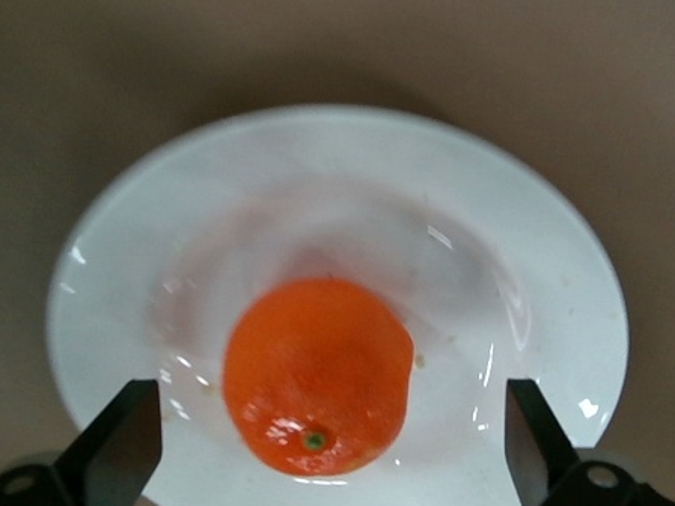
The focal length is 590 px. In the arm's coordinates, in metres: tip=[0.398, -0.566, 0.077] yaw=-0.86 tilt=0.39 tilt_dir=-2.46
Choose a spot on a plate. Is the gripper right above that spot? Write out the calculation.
Plate: pixel (398, 202)
Spot straight below the gripper: (344, 264)
Offset right in the image ≈ 0.020 m
Offset up in the image ≈ 0.025 m
Image right, in the arm's axes = (cos(yaw), sin(yaw)) = (cos(-0.86), sin(-0.86)) = (0.652, -0.758)
Image up, in the arm's axes = (-sin(yaw), cos(yaw)) = (0.758, 0.652)
Move = offset right · image right + offset up · image up = 0.020 · (0.652, -0.758) + 0.025 · (0.758, 0.652) = (0.032, 0.001) m
Target = tip + move = (0.398, -0.566) + (0.032, 0.001) = (0.430, -0.565) m
Distance to move = √(0.032² + 0.001²) = 0.032 m
Lined up (within 0.02 m)? 0.032 ≥ 0.02, so no
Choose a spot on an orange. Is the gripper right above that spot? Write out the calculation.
Orange: pixel (317, 368)
Spot straight below the gripper: (344, 264)
Offset right in the image ≈ -0.008 m
Offset up in the image ≈ -0.012 m
Image right, in the arm's axes = (cos(yaw), sin(yaw)) = (cos(-0.86), sin(-0.86)) = (0.652, -0.758)
Image up, in the arm's axes = (-sin(yaw), cos(yaw)) = (0.758, 0.652)
Move = offset right · image right + offset up · image up = -0.008 · (0.652, -0.758) + (-0.012) · (0.758, 0.652) = (-0.014, -0.002) m
Target = tip + move = (0.398, -0.566) + (-0.014, -0.002) = (0.384, -0.568) m
Distance to move = √((-0.014)² + (-0.002)²) = 0.014 m
Lined up (within 0.02 m)? 0.014 < 0.02, so yes
